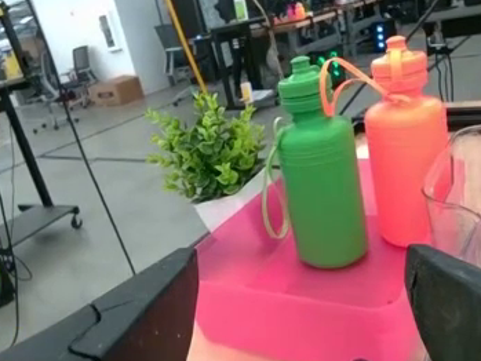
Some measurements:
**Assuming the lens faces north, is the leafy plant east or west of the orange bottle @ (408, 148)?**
west

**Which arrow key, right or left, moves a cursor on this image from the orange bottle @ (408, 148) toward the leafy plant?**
left

